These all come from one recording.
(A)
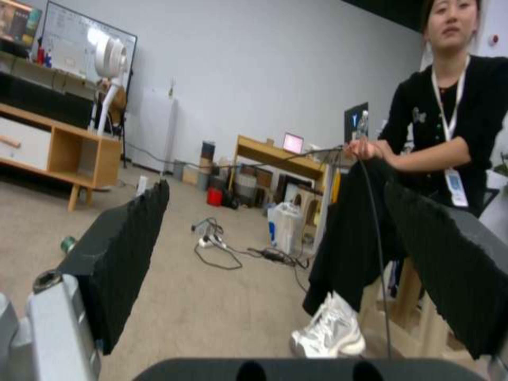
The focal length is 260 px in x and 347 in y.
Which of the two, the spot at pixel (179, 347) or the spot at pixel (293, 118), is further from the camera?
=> the spot at pixel (293, 118)
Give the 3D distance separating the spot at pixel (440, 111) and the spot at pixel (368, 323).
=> about 0.79 metres
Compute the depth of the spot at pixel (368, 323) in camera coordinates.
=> about 1.27 metres
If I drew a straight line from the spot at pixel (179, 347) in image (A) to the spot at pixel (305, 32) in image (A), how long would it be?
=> about 4.94 metres
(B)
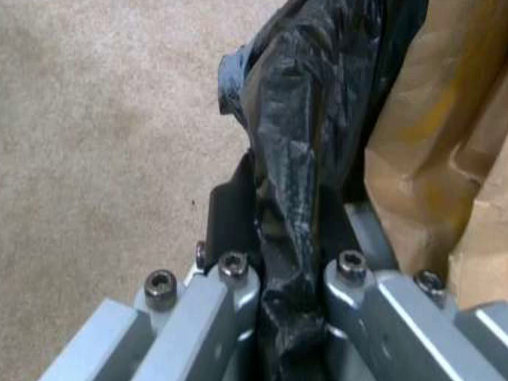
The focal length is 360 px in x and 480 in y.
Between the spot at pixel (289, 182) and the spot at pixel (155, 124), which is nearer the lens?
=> the spot at pixel (289, 182)
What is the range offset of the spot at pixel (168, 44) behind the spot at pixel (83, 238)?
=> about 0.26 metres
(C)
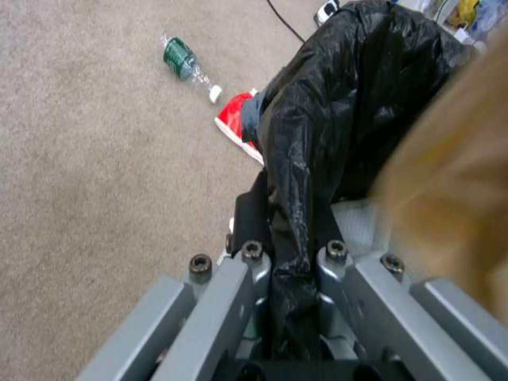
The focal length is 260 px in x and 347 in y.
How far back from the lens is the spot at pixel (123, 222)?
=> about 0.43 metres
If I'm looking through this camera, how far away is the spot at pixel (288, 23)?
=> about 1.02 metres
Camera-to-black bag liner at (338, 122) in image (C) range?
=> about 0.14 metres
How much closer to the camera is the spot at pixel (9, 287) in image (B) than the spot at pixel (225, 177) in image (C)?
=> 0.14 metres
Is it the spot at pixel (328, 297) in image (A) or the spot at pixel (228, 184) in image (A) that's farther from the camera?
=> the spot at pixel (228, 184) in image (A)
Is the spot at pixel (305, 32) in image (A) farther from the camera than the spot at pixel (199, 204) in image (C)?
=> yes
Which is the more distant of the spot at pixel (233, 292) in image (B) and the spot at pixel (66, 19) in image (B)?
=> the spot at pixel (66, 19) in image (B)
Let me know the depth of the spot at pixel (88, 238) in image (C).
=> about 0.40 metres
